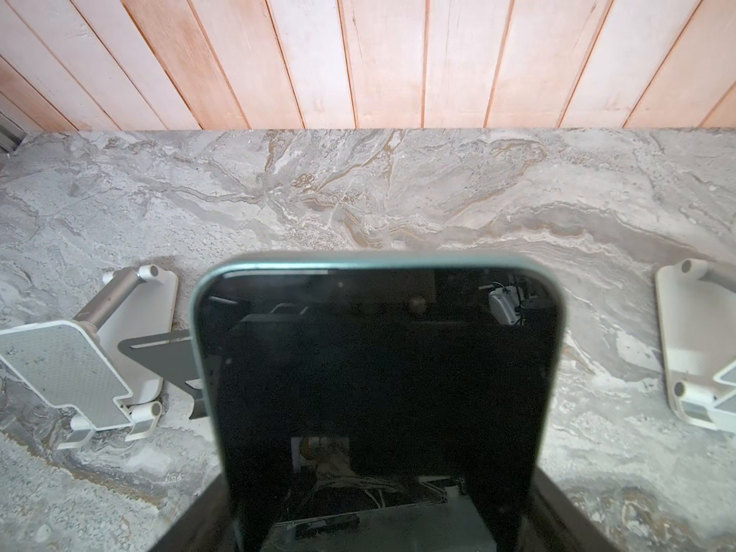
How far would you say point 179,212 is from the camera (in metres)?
0.34

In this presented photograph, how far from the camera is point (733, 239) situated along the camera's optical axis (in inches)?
9.65

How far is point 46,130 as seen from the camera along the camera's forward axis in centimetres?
44.5

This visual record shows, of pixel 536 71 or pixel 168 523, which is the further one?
pixel 536 71

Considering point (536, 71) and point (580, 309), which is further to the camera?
point (536, 71)

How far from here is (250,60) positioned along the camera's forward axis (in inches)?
12.93

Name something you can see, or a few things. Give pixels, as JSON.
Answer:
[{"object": "teal-edged phone", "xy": [376, 383]}]

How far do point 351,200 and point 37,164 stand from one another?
16.08 inches

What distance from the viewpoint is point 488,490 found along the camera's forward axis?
0.229ft

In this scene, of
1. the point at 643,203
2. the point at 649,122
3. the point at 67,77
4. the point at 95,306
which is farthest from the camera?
the point at 67,77

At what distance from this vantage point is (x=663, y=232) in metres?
0.26

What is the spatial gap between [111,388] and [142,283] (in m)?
0.10

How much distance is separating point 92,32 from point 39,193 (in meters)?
0.18

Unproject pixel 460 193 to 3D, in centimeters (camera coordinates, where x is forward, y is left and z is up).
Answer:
(29.9, -9.0, 7.4)

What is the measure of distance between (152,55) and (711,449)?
0.57 metres

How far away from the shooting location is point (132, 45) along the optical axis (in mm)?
334

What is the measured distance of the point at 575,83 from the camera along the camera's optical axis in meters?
0.30

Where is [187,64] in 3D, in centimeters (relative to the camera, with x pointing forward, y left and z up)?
(34.2, 19.0, 20.9)
